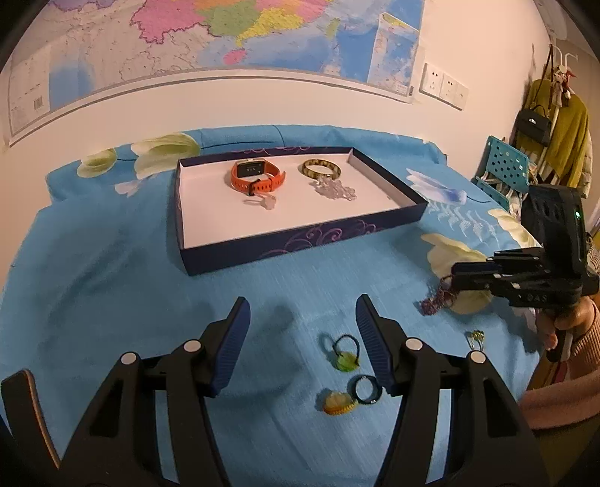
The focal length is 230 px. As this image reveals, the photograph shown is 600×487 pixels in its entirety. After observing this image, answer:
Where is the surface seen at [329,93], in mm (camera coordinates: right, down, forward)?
(54, -294, 387)

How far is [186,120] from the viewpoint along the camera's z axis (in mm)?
318

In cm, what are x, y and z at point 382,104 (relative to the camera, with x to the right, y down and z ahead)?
(18.6, -31.8, 44.4)

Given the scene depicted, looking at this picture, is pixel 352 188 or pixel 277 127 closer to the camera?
pixel 352 188

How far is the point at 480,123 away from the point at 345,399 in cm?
100.9

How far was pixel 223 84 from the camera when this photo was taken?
0.304 meters

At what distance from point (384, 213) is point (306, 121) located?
28.2cm

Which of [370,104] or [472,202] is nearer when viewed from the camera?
[472,202]

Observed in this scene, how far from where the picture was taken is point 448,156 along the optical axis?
662mm

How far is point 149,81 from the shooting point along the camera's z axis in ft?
0.786

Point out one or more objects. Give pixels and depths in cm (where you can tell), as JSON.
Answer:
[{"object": "orange watch", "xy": [257, 175]}, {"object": "small pale charm", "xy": [264, 202], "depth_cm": 26.0}, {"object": "dark ring", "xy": [366, 390]}, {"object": "green ring", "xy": [346, 359]}, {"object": "patterned bangle", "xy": [321, 169]}, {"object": "clear bead bracelet", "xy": [335, 191]}]

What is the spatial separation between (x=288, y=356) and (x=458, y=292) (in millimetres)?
188

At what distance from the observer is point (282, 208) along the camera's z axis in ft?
0.873

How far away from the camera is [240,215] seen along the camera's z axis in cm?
24.5

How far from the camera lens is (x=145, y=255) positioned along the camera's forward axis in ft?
0.598

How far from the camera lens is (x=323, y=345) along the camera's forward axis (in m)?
0.153

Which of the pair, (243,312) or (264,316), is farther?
(264,316)

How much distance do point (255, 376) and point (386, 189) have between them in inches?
12.32
